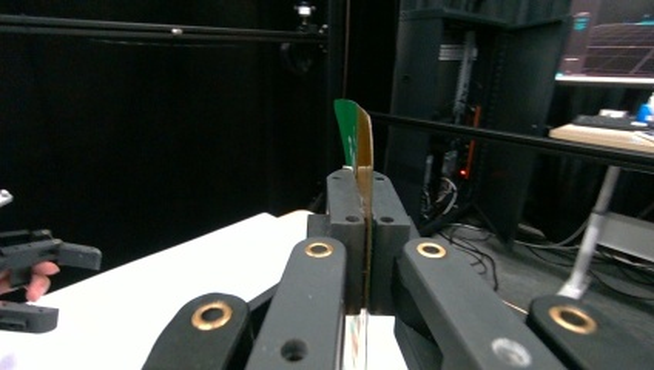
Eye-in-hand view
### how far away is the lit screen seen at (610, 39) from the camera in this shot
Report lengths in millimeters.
1157mm

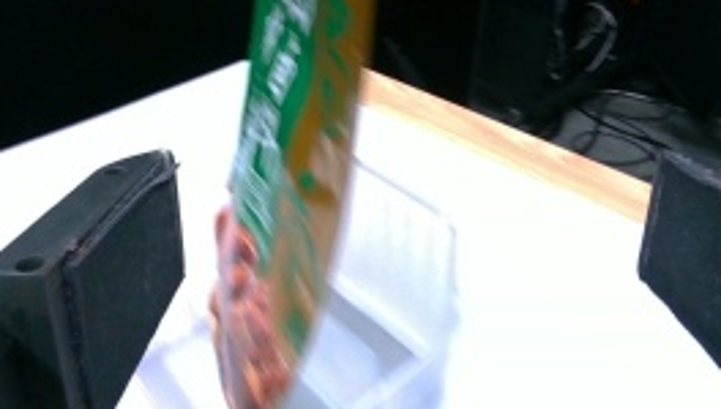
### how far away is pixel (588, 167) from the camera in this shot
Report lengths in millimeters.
479mm

